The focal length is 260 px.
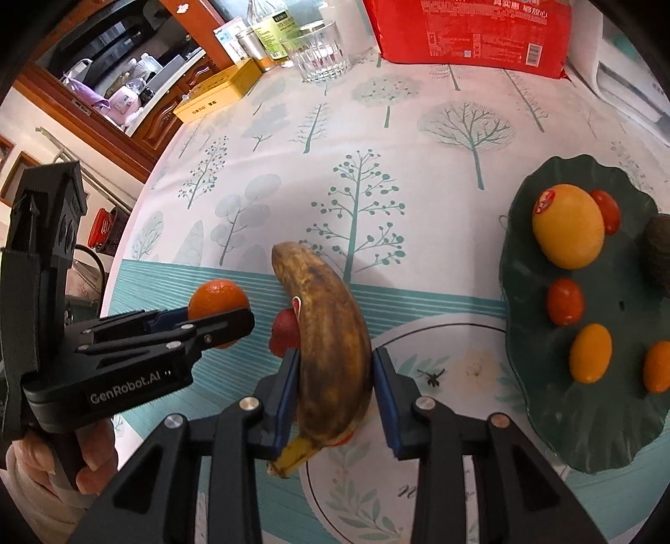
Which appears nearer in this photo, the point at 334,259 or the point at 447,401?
the point at 447,401

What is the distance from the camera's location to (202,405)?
0.195 meters

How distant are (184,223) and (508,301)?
33.6 cm

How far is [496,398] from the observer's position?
0.128 metres

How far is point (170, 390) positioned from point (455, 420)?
107 millimetres

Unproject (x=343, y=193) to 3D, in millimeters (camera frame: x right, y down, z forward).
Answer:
(6, -80, 206)

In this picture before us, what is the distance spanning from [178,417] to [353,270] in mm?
146

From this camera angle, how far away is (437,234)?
0.170 m

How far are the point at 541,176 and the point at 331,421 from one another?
208mm

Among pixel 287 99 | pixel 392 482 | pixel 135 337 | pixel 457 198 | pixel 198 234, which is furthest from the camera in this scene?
pixel 287 99

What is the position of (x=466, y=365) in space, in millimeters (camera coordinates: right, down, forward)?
(82, 49, 141)

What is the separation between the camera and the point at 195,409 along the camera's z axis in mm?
196

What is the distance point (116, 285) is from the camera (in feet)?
1.032

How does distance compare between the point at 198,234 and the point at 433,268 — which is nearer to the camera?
the point at 433,268

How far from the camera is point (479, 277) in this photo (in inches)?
6.01

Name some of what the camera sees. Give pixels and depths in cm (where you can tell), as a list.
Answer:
- glass (320, 52)
- yellow fruit (569, 228)
- yellow box (218, 94): 33.2 cm
- red fruit (282, 334): 15.5 cm
- red package (468, 33)
- dark green leaf-shaped plate (586, 426)

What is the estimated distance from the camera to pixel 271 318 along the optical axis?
0.194 m

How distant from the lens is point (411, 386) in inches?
3.50
